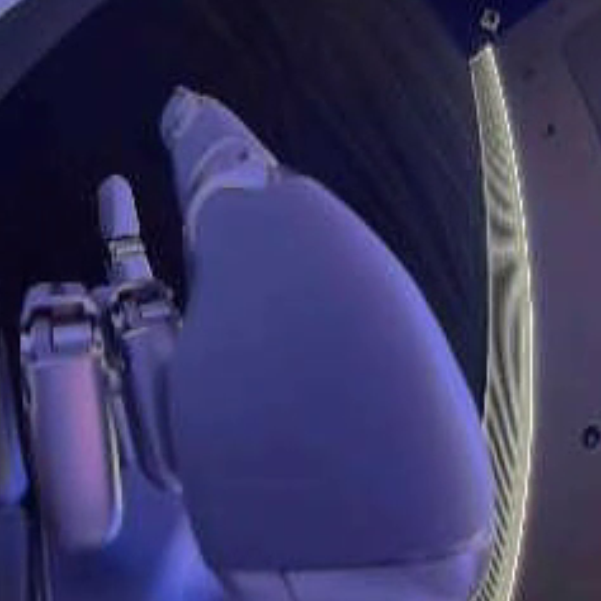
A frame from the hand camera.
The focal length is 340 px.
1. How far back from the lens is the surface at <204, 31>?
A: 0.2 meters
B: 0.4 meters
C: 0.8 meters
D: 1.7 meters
C: 0.8 meters
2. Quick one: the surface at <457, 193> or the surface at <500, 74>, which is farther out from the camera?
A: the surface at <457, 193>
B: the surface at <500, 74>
B: the surface at <500, 74>
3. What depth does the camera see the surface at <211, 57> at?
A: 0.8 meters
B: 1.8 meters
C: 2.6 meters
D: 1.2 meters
A: 0.8 meters
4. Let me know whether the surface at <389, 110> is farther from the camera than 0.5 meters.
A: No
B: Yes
B: Yes
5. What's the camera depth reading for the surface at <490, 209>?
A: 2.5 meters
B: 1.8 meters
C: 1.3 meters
B: 1.8 meters
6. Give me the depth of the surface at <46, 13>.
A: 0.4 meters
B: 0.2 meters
B: 0.2 meters
